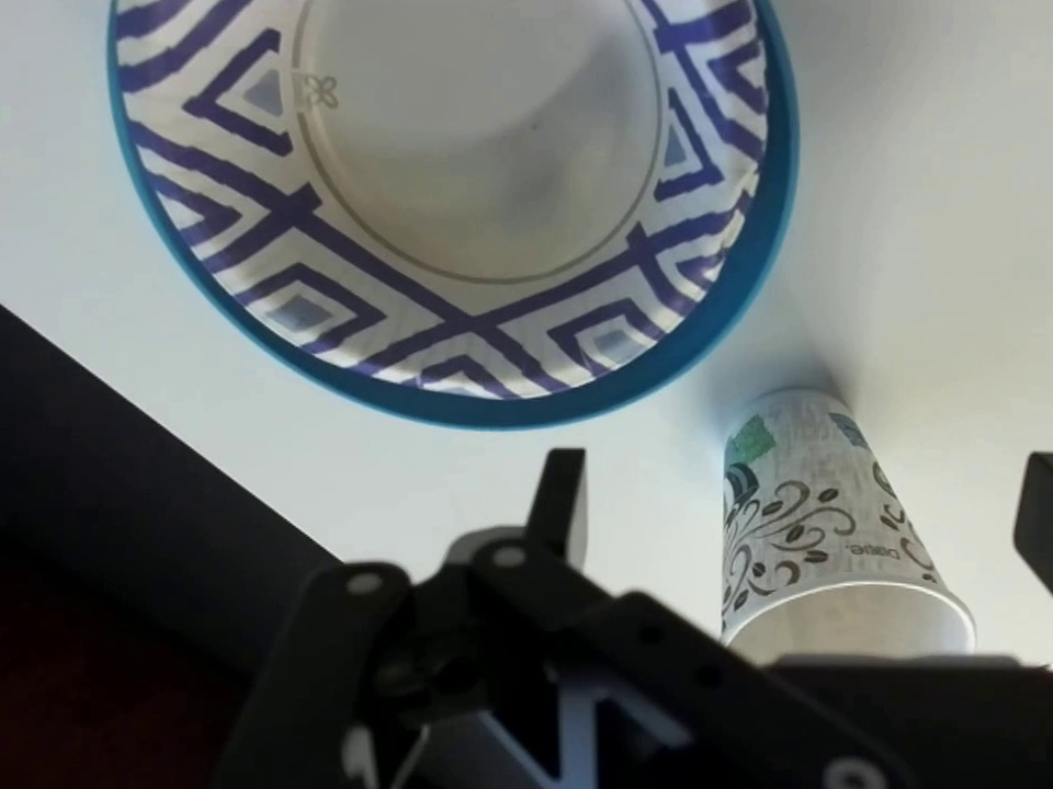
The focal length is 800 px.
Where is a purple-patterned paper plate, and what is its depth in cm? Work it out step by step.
Pixel: (457, 197)
Edge pixels: (148, 214), (789, 214)
Size in pixels = 789 - 148 = 641 px
Actual size ≈ 17.2 cm
Distance from the camera = focal length * actual size / size in pixels = 800 * 17.2 / 641 = 21.5 cm
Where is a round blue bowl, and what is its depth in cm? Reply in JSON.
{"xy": [699, 338], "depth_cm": 24.8}
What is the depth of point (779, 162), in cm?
21.2
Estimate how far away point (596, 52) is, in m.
0.220
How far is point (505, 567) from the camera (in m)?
0.113
